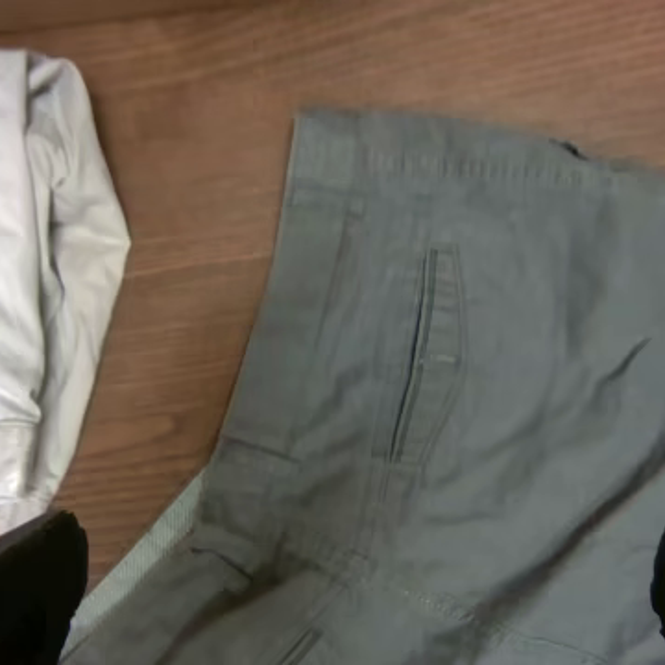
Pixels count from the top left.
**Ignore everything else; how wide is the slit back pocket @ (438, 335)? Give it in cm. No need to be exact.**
3 cm or so.

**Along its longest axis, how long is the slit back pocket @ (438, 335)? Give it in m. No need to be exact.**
About 0.14 m.

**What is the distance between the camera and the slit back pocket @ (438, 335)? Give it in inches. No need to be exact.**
Somewhere near 15 in.

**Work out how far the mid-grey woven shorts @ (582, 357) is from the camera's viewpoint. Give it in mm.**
Close to 372 mm.

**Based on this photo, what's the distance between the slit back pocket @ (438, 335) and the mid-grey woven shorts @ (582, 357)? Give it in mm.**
About 91 mm apart.

